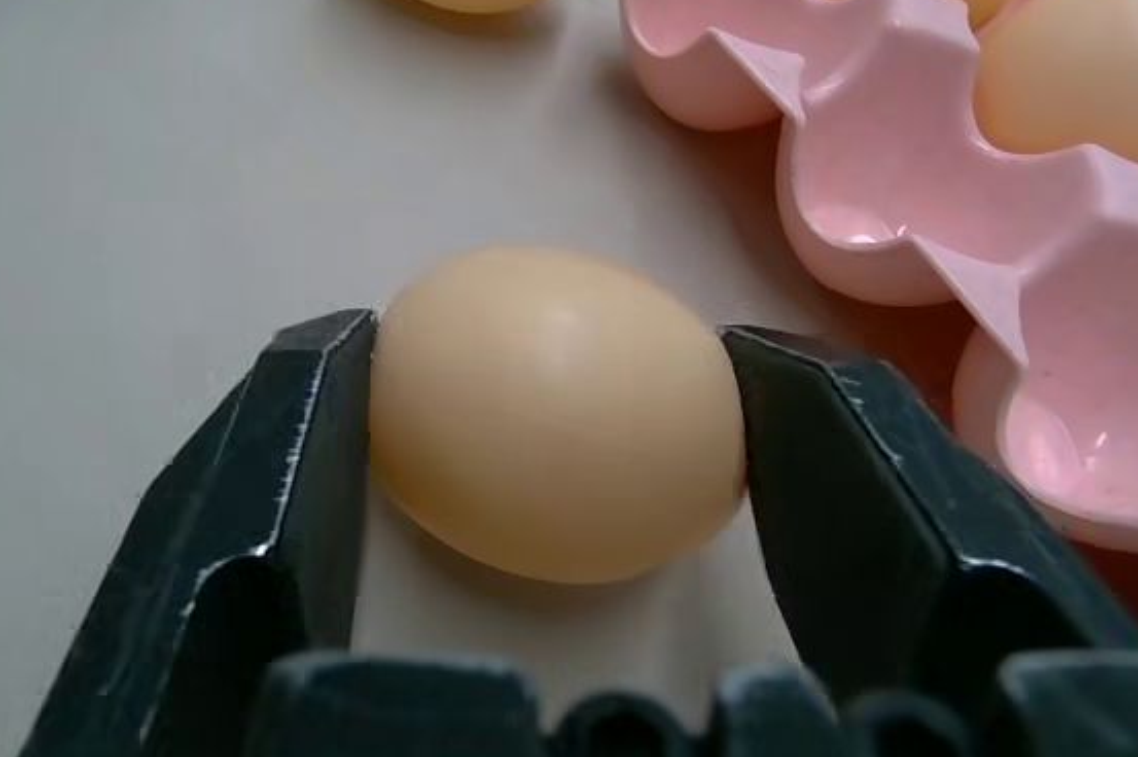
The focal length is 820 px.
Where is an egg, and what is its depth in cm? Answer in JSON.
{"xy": [558, 428], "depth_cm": 8.1}
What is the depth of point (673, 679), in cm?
9.7
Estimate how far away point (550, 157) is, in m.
0.15
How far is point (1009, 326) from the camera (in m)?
0.10
